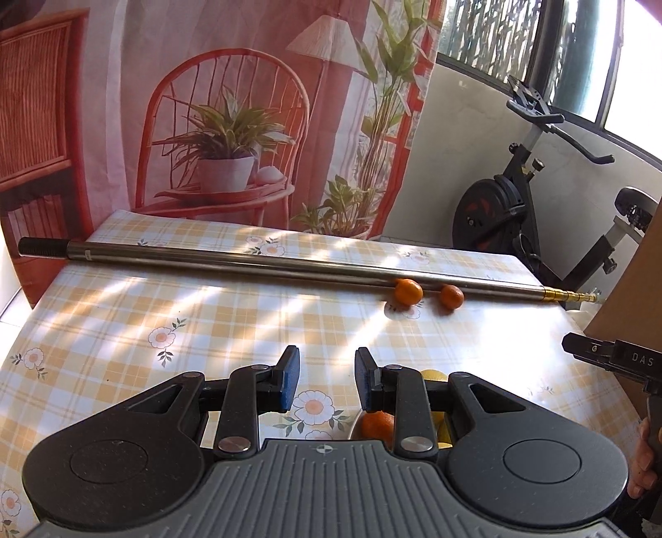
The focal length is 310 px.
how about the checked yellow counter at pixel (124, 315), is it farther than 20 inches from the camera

No.

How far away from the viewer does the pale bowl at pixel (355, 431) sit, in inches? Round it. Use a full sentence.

The depth of the pale bowl at pixel (355, 431) is 9 inches.

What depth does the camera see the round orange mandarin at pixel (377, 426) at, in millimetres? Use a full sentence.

The distance between the lens and the round orange mandarin at pixel (377, 426) is 234 millimetres.

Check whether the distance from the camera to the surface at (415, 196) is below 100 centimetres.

No.

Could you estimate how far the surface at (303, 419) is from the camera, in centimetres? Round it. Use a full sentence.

Measured from the camera, the surface at (303, 419) is 26 centimetres away.

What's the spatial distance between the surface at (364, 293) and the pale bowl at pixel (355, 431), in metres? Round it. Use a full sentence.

The distance from the surface at (364, 293) to the pale bowl at pixel (355, 431) is 0.23 metres.

